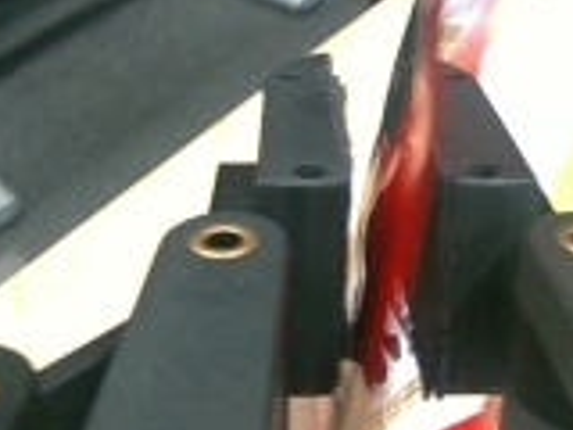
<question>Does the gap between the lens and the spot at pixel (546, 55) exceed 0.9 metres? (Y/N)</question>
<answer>N</answer>
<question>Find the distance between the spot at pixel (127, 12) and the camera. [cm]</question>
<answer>178.5 centimetres or so.</answer>
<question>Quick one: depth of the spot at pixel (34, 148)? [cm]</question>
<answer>148.0 centimetres, roughly.</answer>
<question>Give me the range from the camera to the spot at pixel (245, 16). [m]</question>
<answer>Looks like 1.689 metres.</answer>
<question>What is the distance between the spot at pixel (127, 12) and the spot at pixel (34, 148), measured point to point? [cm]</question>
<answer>~47.1 centimetres</answer>
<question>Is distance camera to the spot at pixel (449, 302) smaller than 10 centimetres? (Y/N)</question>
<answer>Y</answer>
